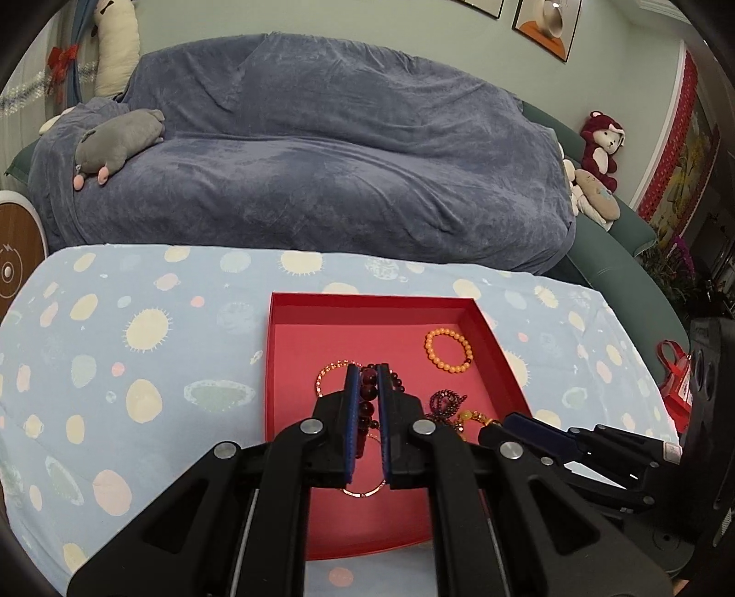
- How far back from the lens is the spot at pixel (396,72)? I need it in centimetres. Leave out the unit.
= 101.3
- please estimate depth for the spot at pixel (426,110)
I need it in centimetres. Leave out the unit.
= 101.9
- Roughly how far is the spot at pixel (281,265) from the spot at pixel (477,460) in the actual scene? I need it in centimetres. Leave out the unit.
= 36.0
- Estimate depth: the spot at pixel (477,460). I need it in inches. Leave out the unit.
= 2.7
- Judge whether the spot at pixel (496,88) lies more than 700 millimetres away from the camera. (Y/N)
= Y
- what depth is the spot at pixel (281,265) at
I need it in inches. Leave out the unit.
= 15.0
